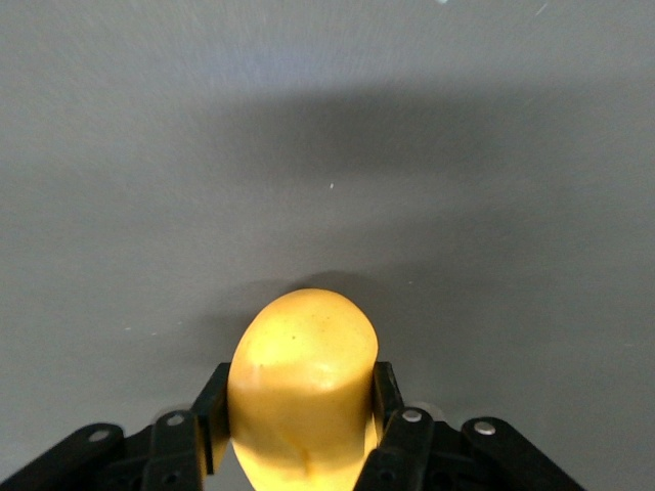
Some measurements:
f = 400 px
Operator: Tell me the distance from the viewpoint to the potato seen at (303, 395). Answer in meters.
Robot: 0.13
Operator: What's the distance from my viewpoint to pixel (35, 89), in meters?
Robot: 0.14
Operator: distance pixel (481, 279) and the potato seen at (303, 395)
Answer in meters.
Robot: 0.09
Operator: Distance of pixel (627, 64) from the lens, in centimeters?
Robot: 14
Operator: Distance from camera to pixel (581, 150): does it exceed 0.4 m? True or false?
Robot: False.
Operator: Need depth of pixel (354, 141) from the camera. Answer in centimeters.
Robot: 15
